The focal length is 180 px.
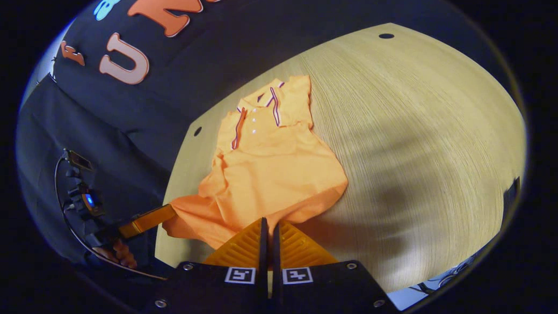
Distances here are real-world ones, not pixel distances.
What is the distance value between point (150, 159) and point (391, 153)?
104.7 centimetres

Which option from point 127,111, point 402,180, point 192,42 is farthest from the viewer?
point 127,111

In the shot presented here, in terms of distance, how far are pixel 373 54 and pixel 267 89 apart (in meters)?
0.338

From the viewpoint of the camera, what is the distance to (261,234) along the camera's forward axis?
11.7 cm

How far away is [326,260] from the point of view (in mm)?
85

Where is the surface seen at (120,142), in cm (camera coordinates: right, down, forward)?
(-82.1, -7.5, 60.8)

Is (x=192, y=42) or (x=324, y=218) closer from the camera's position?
(x=324, y=218)

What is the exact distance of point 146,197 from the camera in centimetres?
85.9

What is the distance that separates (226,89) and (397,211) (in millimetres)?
744

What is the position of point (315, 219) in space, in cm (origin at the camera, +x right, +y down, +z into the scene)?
(5.4, 10.2, 23.1)

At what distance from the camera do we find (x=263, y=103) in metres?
0.455

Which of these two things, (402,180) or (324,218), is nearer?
(402,180)

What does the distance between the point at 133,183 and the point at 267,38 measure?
111.5 cm

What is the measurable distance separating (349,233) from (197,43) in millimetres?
711

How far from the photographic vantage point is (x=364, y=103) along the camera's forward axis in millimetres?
280

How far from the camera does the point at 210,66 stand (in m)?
0.538

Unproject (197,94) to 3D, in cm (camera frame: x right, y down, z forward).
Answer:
(-36.1, -31.4, 66.1)

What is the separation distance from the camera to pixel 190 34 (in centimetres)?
38.1

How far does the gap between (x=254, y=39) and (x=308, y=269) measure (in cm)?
65.5

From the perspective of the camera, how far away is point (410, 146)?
19.7 cm

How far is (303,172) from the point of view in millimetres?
277

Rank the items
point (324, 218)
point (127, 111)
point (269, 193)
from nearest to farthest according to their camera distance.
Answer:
point (324, 218) → point (269, 193) → point (127, 111)

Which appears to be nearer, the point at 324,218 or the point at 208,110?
the point at 324,218
